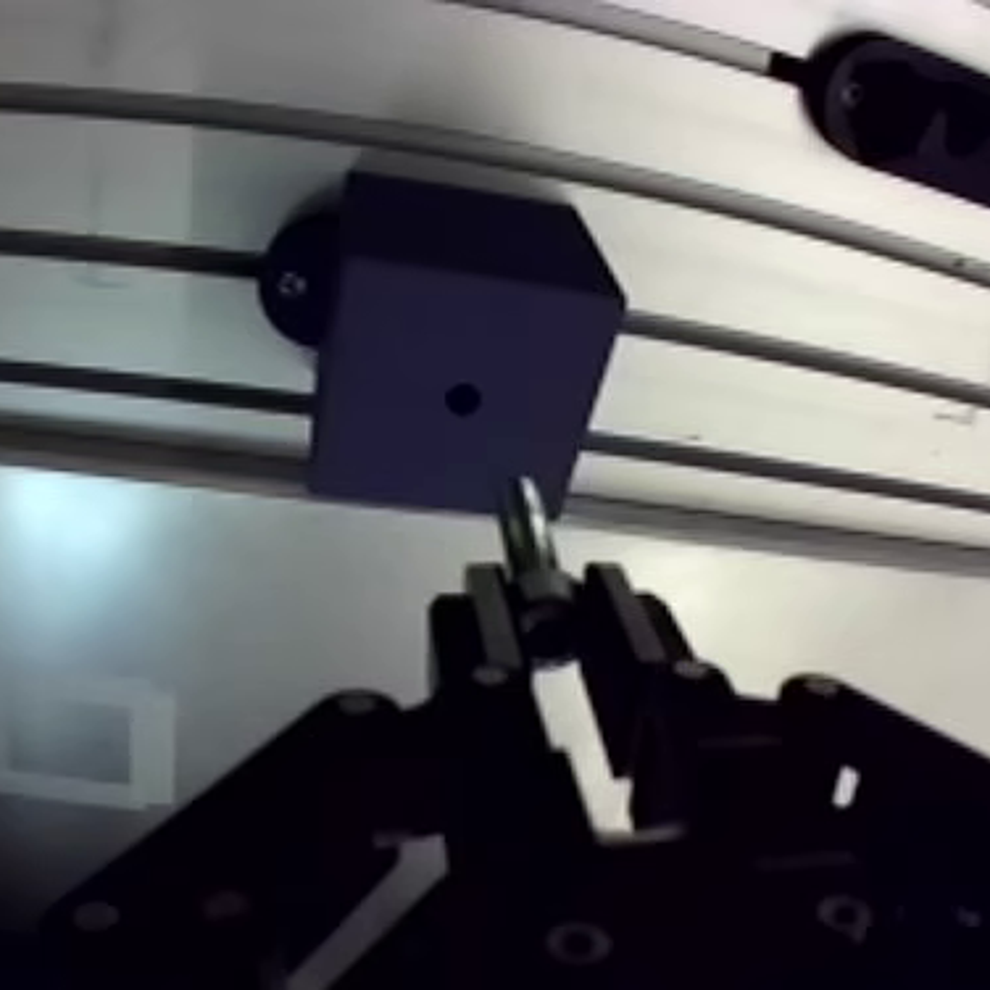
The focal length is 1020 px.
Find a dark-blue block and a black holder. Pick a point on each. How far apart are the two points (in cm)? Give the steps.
Dark-blue block: at (454, 319), depth ≈ 25.7 cm
Black holder: at (928, 119), depth ≈ 25.3 cm
Difference across the image ≈ 16.1 cm
Depth difference = 25.7 − 25.3 = 0.4 cm
Straight-line distance = √(difference across the image² + depth difference²) = √(16.1² + 0.4²) = 16.1 cm
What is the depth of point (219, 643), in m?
0.407
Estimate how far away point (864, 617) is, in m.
0.409
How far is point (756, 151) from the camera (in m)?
0.296
